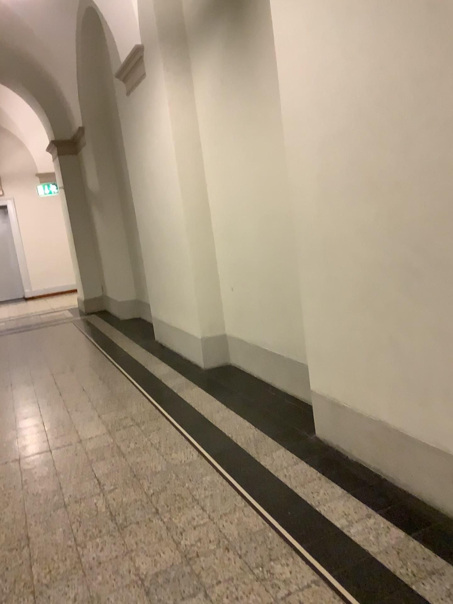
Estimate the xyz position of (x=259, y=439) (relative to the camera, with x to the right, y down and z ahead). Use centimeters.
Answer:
(21, 90, 314)

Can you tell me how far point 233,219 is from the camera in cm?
418

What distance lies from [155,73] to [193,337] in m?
2.41

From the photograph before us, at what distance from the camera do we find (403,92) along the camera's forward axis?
6.46 feet

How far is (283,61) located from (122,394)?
294 centimetres

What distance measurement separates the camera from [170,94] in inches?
172

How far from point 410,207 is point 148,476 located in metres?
1.99

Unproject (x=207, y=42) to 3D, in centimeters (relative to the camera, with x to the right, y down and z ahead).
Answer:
(-14, -206, 409)

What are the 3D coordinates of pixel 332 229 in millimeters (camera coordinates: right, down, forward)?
(548, -340, 2568)

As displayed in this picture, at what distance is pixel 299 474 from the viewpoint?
8.71 ft

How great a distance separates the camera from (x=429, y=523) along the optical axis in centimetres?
215

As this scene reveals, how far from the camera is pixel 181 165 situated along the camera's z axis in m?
4.53

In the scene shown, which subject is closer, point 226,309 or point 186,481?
point 186,481

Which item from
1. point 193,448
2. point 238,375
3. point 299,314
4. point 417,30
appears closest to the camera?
point 417,30

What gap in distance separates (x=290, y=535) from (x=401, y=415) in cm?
74

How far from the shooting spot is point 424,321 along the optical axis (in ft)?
6.90

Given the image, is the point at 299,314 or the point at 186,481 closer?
the point at 186,481

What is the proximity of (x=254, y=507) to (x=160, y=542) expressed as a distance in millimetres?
472

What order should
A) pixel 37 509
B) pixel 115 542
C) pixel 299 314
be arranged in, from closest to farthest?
pixel 115 542, pixel 37 509, pixel 299 314

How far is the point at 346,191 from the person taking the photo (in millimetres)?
2406

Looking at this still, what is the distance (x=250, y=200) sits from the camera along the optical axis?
3.86m

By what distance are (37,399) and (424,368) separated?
11.4 ft
